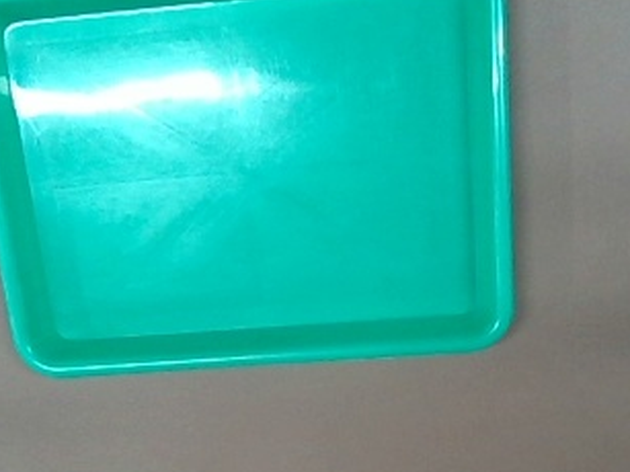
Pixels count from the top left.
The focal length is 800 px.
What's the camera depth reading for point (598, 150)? ~52.1 cm
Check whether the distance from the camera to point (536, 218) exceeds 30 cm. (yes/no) Yes
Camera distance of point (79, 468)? ~57.9 cm
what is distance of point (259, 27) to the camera ~52.5 cm
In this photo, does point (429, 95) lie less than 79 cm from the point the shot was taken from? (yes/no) Yes
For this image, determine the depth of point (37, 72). ~54.0 cm
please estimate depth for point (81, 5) ~52.4 cm
